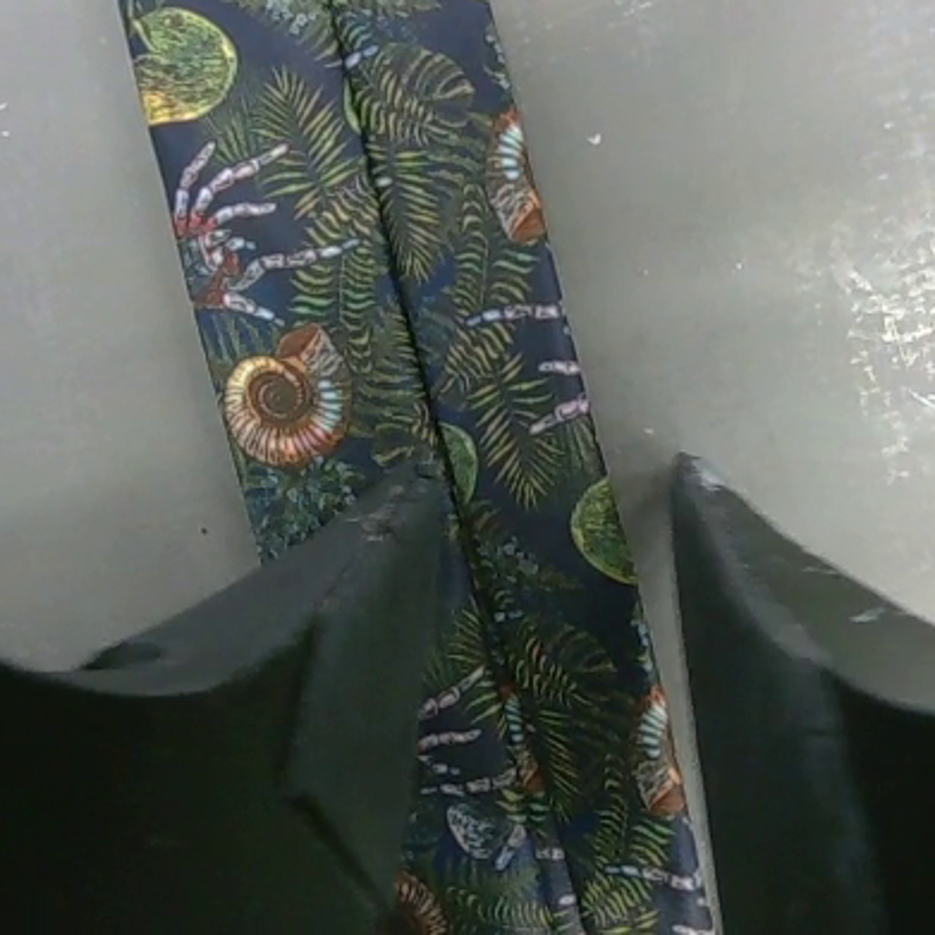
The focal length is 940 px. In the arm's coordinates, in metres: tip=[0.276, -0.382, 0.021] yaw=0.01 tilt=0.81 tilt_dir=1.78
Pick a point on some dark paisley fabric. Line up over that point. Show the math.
Dark paisley fabric: at (333, 120)
Going straight down, the gripper lands at: (551, 482)
Error right in the picture ≈ -0.027 m
Error up in the picture ≈ 0.055 m
Picture right, in the arm's axes = (cos(yaw), sin(yaw)) = (cos(0.01), sin(0.01)) = (1.000, 0.010)
Picture up, in the arm's axes = (-sin(yaw), cos(yaw)) = (-0.010, 1.000)
Move = error right × picture right + error up × picture up = -0.027 × (1.000, 0.010) + 0.055 × (-0.010, 1.000) = (-0.028, 0.055) m
Target = tip + move = (0.276, -0.382) + (-0.028, 0.055) = (0.248, -0.327) m
Distance to move = √((-0.028)² + 0.055²) = 0.062 m
Lined up before the move (within 0.02 m)? 0.062 ≥ 0.02, so no
